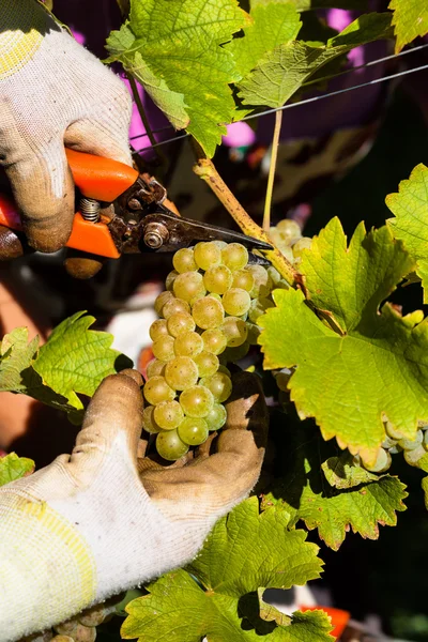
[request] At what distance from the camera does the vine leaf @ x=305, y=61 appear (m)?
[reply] About 0.601 m.
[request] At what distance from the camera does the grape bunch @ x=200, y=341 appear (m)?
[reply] About 0.566 m.
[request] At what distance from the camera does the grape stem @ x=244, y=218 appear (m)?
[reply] About 0.612 m.
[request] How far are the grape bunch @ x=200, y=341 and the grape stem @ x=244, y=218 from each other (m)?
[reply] 0.086 m or so.
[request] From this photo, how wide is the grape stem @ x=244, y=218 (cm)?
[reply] 0.8 cm wide.
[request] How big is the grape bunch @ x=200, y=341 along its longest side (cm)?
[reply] around 11.9 cm
